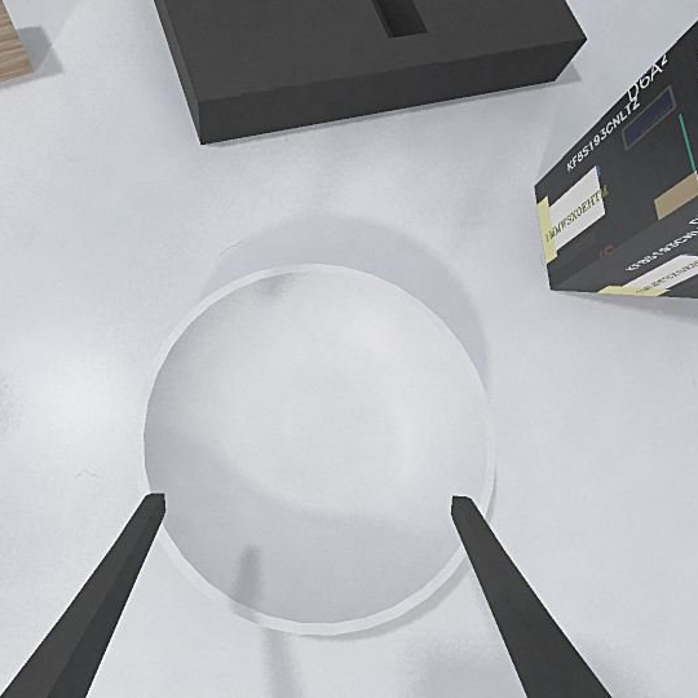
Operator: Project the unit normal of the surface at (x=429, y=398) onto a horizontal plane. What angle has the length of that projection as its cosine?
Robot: 48 deg
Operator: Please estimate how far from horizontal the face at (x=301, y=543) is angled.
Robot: 21 deg
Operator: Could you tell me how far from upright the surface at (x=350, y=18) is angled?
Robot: 90 deg
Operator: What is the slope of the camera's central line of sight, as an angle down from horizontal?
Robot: 69 deg
